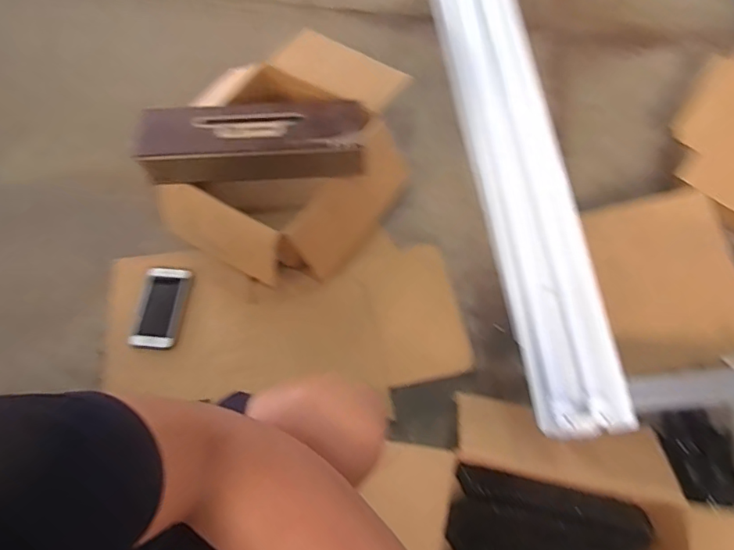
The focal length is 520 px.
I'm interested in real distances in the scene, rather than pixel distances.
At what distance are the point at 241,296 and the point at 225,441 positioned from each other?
610 millimetres

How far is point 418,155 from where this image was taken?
1.115m

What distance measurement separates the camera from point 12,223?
110.3 centimetres

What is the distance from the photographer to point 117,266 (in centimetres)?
102.0

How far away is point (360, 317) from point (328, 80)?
17.90 inches

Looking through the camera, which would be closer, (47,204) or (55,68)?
(47,204)

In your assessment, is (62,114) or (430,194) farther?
(62,114)

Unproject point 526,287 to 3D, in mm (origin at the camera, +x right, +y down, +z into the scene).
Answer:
(239, 18, 774)

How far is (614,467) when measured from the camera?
72.1cm

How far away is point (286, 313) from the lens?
0.952 meters

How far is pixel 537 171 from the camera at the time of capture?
2.733 feet

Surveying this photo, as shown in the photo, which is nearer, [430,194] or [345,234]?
[345,234]

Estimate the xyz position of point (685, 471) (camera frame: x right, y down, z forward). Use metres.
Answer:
(0.492, 0.304, 0.798)

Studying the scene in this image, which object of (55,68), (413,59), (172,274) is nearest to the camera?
(172,274)

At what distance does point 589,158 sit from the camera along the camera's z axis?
1.081 metres

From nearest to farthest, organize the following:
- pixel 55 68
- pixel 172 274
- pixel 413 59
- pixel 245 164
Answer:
pixel 245 164 < pixel 172 274 < pixel 413 59 < pixel 55 68

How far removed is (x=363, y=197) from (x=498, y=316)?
322 mm

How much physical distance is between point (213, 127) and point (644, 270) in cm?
76.9

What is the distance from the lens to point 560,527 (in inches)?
29.69

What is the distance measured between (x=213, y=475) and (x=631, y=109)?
3.741 feet

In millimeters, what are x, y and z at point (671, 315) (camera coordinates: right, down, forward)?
(493, 65, 834)

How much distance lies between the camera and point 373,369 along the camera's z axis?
90.9cm

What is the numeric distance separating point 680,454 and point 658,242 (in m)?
0.343
